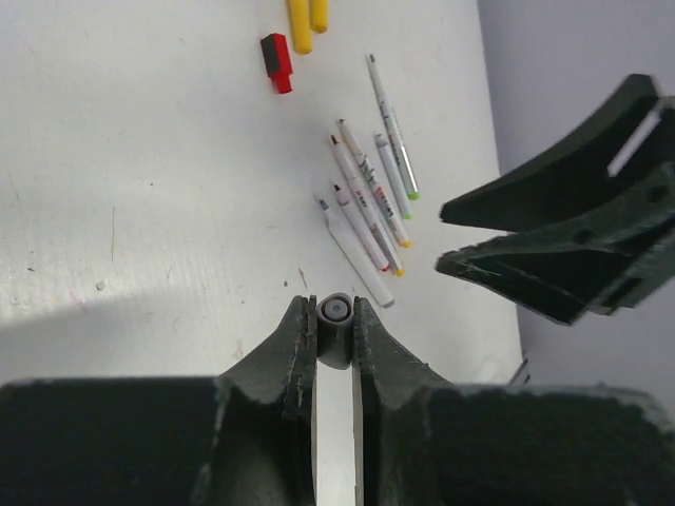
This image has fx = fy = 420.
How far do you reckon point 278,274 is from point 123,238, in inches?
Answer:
I'd say 3.8 in.
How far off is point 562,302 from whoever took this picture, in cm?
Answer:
Roughly 22.4 cm.
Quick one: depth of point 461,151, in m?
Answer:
0.523 m or so.
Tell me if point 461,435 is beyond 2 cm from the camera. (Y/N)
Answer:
Y.
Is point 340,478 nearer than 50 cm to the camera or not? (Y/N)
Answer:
Y.
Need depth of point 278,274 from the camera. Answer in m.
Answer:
Approximately 0.255 m.
